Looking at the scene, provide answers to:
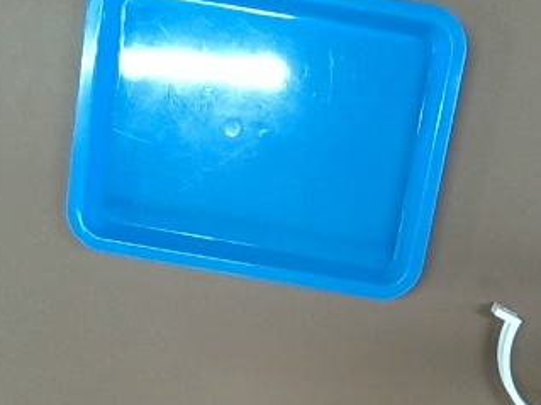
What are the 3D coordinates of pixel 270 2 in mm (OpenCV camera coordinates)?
(1, -172, 590)

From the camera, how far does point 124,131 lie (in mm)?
628

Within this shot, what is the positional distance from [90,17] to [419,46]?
28.7cm

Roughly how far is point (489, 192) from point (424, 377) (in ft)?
0.620

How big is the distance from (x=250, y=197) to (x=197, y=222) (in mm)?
56

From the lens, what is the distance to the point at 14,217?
0.648m

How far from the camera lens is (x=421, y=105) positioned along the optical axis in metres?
0.598

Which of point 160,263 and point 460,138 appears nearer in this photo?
point 460,138

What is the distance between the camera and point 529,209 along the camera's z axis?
0.598 meters

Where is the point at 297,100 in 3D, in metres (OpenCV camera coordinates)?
(0.026, -0.091, 0.609)

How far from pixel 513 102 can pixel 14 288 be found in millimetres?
505

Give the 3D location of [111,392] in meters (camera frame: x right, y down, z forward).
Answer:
(-0.159, 0.191, 0.655)

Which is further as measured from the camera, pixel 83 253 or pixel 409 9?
pixel 83 253

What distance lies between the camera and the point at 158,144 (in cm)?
62.6

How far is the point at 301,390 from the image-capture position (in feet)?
2.086

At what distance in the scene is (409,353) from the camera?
2.040ft

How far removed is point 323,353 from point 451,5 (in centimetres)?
34.2

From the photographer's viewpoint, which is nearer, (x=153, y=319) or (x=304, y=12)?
(x=304, y=12)

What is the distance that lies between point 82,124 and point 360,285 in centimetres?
28.6

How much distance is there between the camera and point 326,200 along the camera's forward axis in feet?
2.018

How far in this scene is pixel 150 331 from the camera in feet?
2.116
